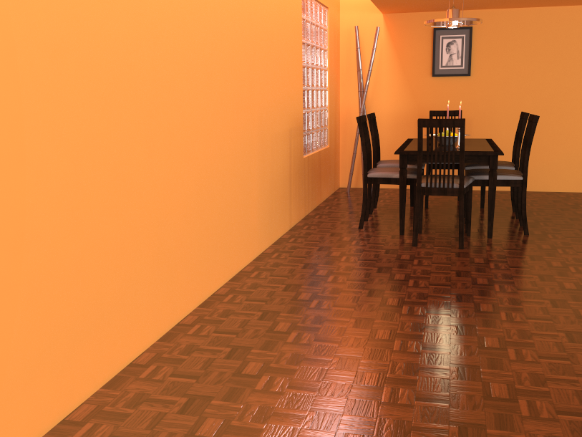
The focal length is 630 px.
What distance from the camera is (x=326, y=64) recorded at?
5815mm

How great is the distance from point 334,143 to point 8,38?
4753mm

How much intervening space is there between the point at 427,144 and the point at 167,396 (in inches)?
96.1

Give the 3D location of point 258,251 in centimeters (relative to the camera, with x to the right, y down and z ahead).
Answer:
(-20, 20, 384)

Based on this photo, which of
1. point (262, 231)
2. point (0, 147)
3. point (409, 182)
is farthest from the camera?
point (409, 182)

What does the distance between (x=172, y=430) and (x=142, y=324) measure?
0.64m

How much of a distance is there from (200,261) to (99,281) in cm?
88

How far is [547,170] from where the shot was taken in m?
6.10

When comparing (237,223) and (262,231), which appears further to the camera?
(262,231)

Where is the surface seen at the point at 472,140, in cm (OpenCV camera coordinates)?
(145, -62, 504)

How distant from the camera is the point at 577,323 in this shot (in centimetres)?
264

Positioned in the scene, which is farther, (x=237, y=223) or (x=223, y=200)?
(x=237, y=223)

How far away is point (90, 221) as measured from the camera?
80.2 inches

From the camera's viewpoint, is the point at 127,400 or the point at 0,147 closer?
the point at 0,147

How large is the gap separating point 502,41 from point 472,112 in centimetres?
70

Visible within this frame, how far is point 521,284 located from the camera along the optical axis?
3.20 metres

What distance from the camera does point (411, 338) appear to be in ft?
8.23

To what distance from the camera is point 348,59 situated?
6.36 metres

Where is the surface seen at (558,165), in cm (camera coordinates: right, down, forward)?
(256, -50, 607)

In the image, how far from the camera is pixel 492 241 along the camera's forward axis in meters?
4.13

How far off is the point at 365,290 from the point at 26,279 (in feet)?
5.85

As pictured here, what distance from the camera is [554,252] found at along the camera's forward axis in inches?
150

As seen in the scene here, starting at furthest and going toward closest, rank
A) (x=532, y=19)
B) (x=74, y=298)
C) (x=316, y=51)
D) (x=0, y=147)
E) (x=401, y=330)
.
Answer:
(x=532, y=19), (x=316, y=51), (x=401, y=330), (x=74, y=298), (x=0, y=147)
